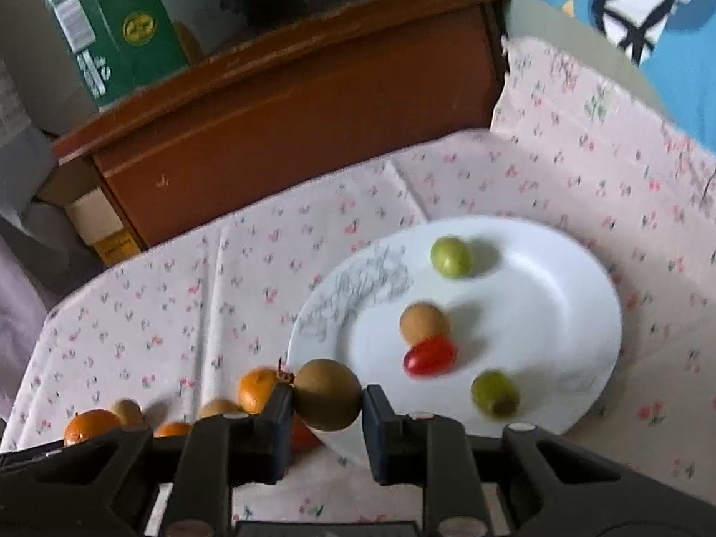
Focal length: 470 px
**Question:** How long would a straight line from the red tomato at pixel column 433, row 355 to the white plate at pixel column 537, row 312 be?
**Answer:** It's about 3 in.

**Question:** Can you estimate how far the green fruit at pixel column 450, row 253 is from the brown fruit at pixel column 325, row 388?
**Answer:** Straight line: 7 in.

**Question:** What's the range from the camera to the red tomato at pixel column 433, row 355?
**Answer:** Looks like 10 in.

